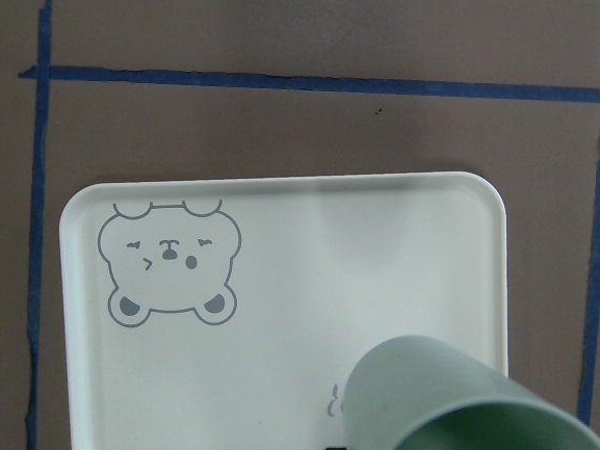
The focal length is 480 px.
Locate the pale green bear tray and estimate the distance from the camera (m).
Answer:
(282,313), 0.348 m

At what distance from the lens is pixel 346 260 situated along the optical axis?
0.344m

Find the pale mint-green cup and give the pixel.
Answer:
(470,409)

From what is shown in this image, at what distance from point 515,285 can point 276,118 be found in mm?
207

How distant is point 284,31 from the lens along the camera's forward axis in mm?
337

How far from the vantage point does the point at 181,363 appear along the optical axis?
35.3cm

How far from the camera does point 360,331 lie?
34.7 centimetres

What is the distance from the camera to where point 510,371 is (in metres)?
0.345

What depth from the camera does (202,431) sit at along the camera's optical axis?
1.166ft

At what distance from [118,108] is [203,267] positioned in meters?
0.130

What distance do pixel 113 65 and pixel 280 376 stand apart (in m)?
0.254

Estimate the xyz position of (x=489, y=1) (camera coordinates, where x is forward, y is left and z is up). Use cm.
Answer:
(33.1, -13.2, 15.6)

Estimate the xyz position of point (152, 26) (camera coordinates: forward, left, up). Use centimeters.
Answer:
(34.0, 10.5, 14.1)

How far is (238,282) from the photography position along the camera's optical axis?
0.348 m

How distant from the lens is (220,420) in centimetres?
35.4

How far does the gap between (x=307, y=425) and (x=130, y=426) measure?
0.130 meters
